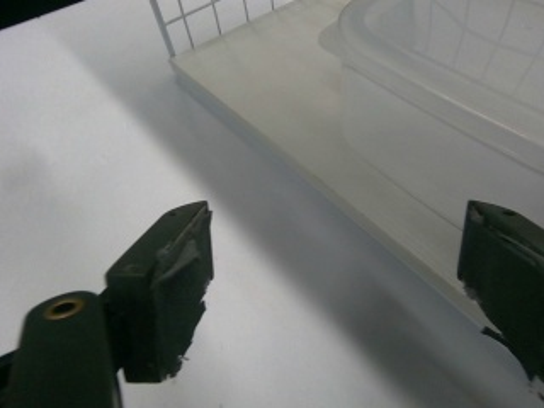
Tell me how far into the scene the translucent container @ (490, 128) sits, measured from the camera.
It's 106 mm away.
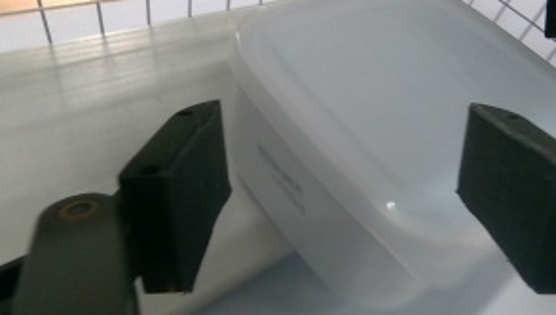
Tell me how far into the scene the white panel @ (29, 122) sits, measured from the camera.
It's 183 mm away.
